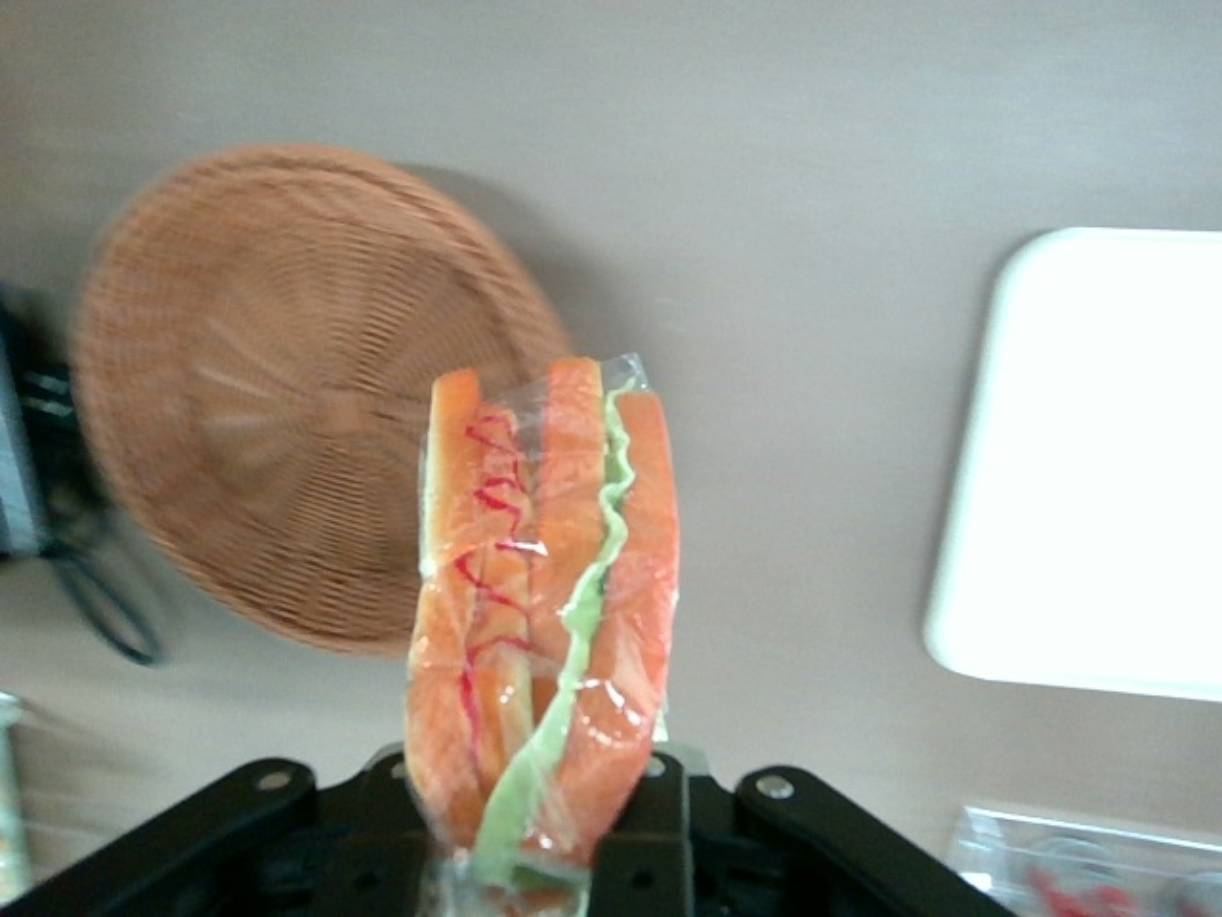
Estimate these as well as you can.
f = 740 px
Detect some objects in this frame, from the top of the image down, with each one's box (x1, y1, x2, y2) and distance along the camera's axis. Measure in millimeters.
1. brown wicker basket: [74, 145, 569, 655]; 440 mm
2. white rectangular tray: [926, 229, 1222, 701]; 425 mm
3. black electronic device: [0, 287, 162, 665]; 492 mm
4. clear plastic container: [949, 806, 1222, 917]; 519 mm

